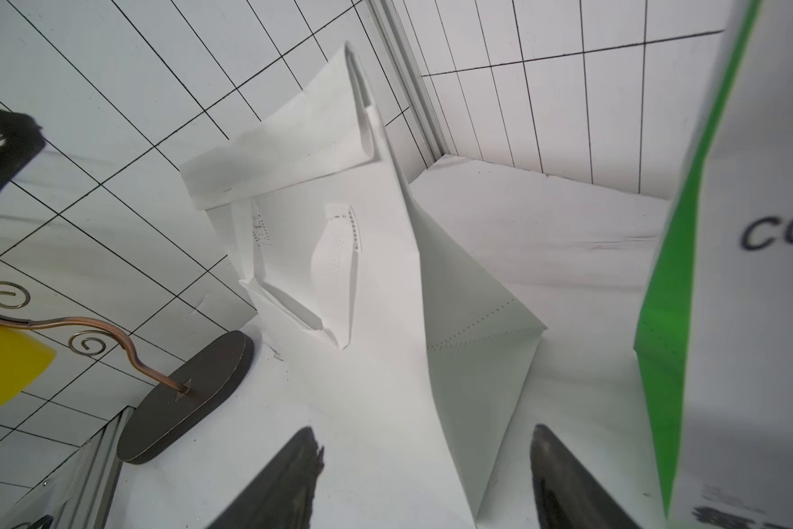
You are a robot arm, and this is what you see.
The alignment correction needed for the green-and-white bag @ (749,344) in the gripper's frame is 9.4 cm right and 3.1 cm up.
Only counting the approach direction, the white bag @ (407,339) is forward of the fingertip plane by 5.7 cm.
The lateral shift required before the jaws line up with the white bag @ (407,339) is 0.8 cm left.
The fingertips would draw even with the green-and-white bag @ (749,344) after a forward move of 0.7 cm.
